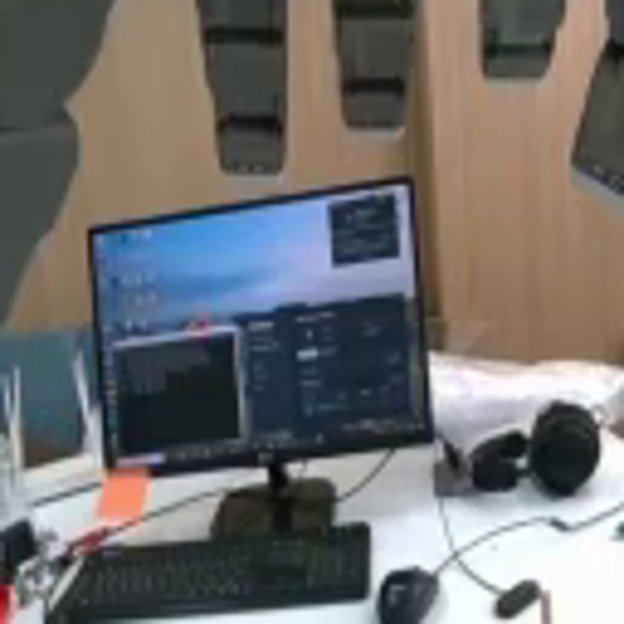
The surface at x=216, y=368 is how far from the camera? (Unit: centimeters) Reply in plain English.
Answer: The camera is separated from the surface at x=216, y=368 by 110.8 cm.
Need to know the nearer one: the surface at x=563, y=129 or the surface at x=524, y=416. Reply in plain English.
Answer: Of the surface at x=563, y=129 and the surface at x=524, y=416, nearest the camera position is the surface at x=524, y=416.
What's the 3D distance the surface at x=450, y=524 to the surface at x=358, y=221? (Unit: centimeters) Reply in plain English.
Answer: Measured point to point, the surface at x=450, y=524 and the surface at x=358, y=221 are 38.7 cm apart.
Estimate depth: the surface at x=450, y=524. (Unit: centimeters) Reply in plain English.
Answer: The surface at x=450, y=524 lies at roughly 101.8 cm from the camera.
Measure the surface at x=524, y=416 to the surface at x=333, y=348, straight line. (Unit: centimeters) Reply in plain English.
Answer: distance from the surface at x=524, y=416 to the surface at x=333, y=348 is roughly 36.1 cm
